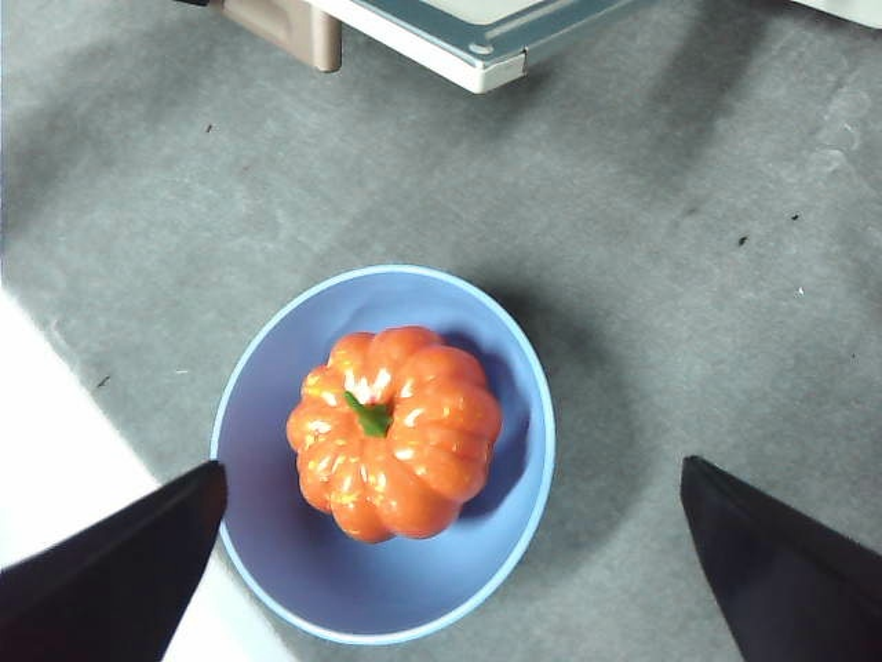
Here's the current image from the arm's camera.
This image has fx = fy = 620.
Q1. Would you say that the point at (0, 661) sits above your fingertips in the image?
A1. no

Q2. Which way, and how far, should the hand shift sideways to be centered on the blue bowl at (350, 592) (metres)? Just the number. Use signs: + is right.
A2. -0.039

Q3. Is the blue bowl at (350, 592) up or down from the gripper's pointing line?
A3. down

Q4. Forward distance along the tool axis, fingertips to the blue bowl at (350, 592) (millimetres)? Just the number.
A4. 80

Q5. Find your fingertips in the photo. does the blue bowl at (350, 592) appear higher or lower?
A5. lower

